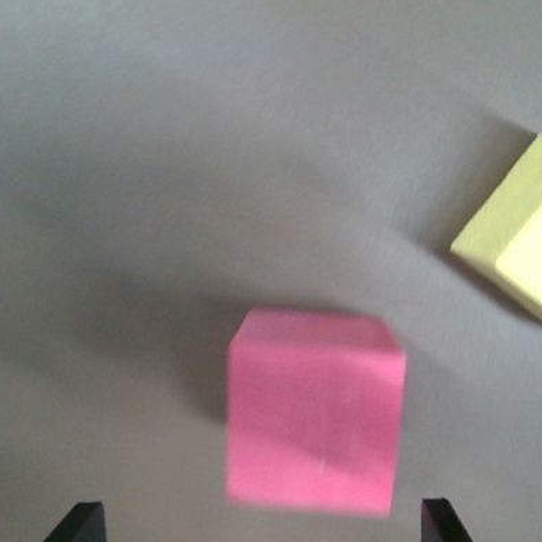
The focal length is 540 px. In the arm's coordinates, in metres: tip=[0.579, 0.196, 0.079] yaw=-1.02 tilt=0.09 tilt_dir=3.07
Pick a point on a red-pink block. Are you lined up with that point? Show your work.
Red-pink block: pixel (316, 379)
Where the gripper would land: (272, 464)
Error right in the image: about 0.016 m
Error up in the image: about 0.031 m
Image right, in the arm's axes = (cos(yaw), sin(yaw)) = (cos(-1.02), sin(-1.02)) = (0.523, -0.852)
Image up, in the arm's axes = (-sin(yaw), cos(yaw)) = (0.852, 0.523)
Move = error right * image right + error up * image up = 0.016 * (0.523, -0.852) + 0.031 * (0.852, 0.523) = (0.035, 0.003) m
Goal = tip + move = (0.579, 0.196) + (0.035, 0.003) = (0.614, 0.199) m
Length of the move = sqrt(0.035^2 + 0.003^2) = 0.035 m
Lined up (within 0.02 m)? 0.035 >= 0.02, so no
